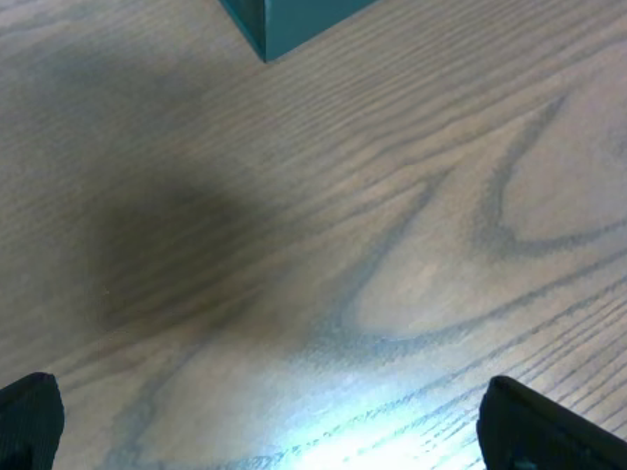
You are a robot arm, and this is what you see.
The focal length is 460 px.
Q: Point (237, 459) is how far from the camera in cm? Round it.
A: 20 cm
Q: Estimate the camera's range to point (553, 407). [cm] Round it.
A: 8 cm
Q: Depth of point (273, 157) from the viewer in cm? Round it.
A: 23 cm
